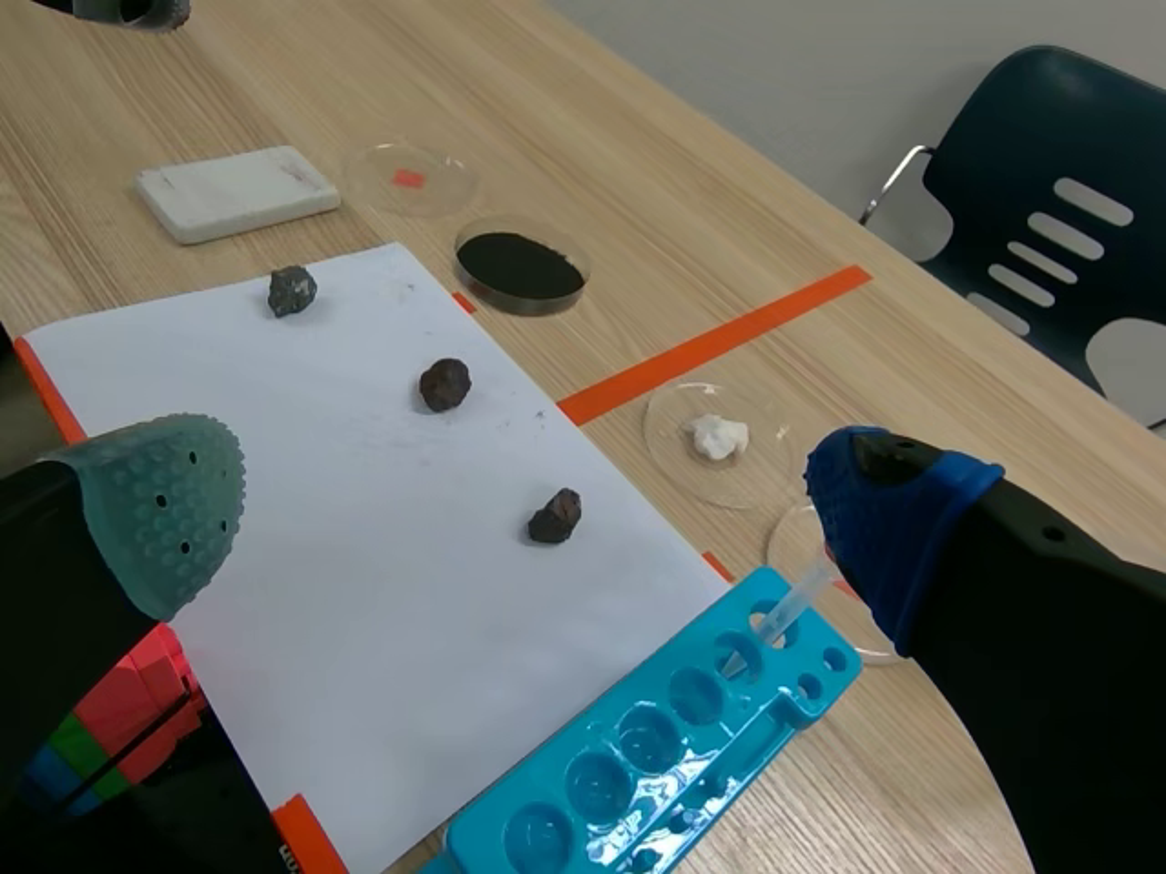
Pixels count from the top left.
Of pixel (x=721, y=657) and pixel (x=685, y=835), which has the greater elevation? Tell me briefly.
The one that's higher is pixel (x=721, y=657).
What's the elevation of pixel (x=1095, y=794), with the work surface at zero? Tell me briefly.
Pixel (x=1095, y=794) is 23.0 cm above the work surface.
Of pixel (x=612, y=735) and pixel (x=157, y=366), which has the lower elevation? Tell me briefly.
Of pixel (x=612, y=735) and pixel (x=157, y=366), pixel (x=157, y=366) is lower.
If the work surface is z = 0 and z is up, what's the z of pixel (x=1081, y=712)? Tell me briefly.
Relative to the work surface, the height of pixel (x=1081, y=712) is 23.4 cm.
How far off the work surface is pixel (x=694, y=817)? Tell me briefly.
Pixel (x=694, y=817) is 4.5 cm above the work surface.
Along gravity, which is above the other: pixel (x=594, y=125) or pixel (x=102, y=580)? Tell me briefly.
Of pixel (x=594, y=125) and pixel (x=102, y=580), pixel (x=102, y=580) is higher.
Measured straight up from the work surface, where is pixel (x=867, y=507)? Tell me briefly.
Pixel (x=867, y=507) is 22.1 cm above the work surface.
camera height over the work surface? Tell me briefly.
The lens's height over the work surface is 29.1 cm.
